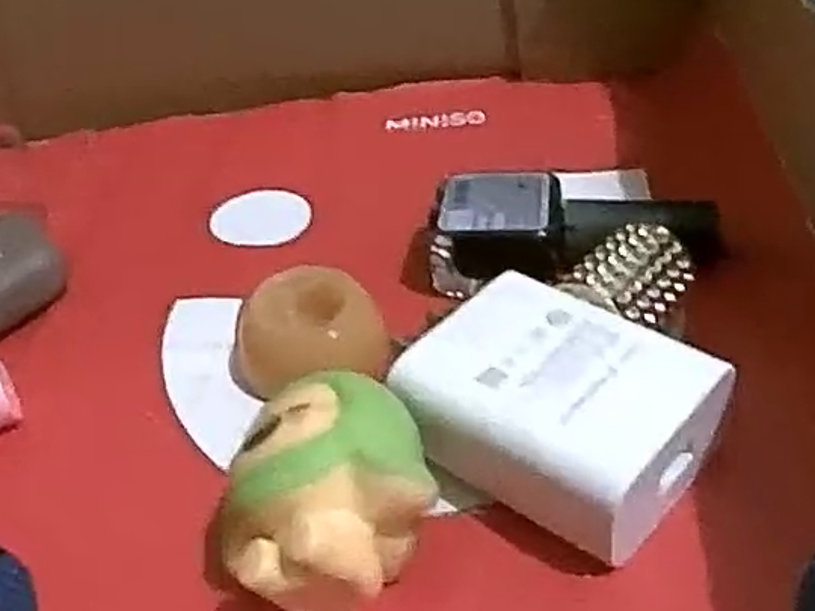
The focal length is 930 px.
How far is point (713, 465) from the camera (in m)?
0.187
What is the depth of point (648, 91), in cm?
31.5
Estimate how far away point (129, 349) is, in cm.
24.5
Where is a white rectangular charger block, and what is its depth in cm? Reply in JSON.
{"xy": [572, 414], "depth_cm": 17.2}
